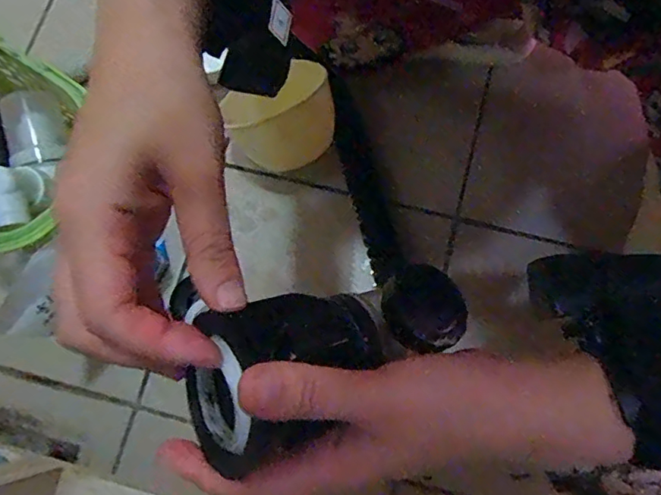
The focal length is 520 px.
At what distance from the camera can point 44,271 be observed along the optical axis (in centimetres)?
46.9

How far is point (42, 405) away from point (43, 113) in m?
0.378

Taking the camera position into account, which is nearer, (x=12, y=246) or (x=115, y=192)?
(x=115, y=192)

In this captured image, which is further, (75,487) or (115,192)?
(75,487)

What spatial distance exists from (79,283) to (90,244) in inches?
0.56

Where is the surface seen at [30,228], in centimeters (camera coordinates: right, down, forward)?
(-28.3, -1.8, 51.6)

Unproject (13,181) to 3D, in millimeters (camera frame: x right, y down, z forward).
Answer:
(-299, -63, 517)

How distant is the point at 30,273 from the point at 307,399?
37.6 cm

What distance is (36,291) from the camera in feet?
1.541

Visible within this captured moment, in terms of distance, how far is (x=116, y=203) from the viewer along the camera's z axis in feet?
0.617

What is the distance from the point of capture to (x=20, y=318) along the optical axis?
47.2cm

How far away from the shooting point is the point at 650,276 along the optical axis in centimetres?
31.4

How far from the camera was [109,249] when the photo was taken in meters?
0.188

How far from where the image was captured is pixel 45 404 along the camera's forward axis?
710 millimetres

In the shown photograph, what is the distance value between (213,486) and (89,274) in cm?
10.2

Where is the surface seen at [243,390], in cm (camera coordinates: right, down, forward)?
(-2.9, 4.9, 17.8)

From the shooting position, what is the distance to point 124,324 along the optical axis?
18.8 centimetres

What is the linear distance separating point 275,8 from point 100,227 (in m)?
0.147

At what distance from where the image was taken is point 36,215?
1.722 ft

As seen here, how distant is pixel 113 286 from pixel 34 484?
1.146 ft
